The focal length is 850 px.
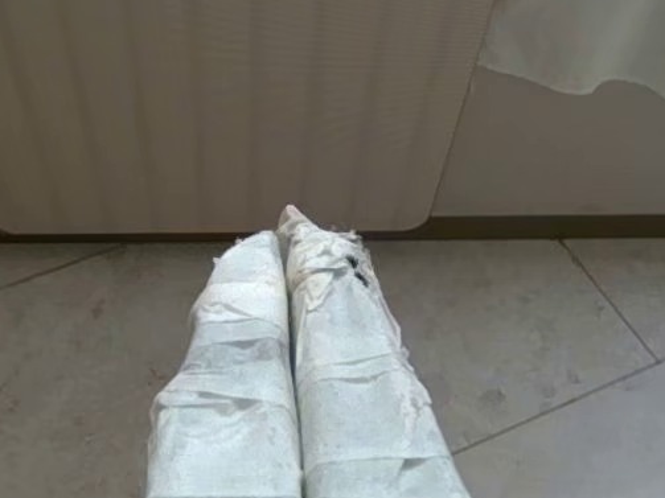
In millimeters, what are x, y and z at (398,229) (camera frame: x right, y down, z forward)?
(60, -18, 840)

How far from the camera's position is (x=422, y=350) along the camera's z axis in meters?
0.822

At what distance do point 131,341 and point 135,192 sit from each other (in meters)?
0.146

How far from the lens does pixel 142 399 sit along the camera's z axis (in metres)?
0.767

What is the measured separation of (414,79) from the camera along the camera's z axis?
2.215 feet

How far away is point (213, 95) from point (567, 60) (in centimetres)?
26.8

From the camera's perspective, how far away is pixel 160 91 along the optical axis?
2.177 ft

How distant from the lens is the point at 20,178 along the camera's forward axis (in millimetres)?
733

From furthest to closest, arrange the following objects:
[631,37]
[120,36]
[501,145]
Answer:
[501,145] → [631,37] → [120,36]

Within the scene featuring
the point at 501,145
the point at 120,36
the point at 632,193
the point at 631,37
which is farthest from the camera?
the point at 632,193

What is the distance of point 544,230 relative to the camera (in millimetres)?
896

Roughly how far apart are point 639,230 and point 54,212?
581mm

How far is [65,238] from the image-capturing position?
86.2 cm

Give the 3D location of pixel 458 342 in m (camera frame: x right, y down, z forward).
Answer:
(0.116, 0.090, 0.825)

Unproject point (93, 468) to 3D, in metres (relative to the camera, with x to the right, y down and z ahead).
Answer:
(-0.211, 0.194, 0.721)

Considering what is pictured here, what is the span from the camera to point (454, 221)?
0.870 metres

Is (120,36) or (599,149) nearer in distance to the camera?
(120,36)

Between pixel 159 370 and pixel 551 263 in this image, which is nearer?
pixel 159 370

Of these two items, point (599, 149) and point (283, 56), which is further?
point (599, 149)

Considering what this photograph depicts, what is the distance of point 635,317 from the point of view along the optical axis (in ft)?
2.819

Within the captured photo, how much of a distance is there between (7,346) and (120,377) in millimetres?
118

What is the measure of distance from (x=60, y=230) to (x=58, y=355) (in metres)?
0.122

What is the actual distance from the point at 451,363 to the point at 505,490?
0.416 feet
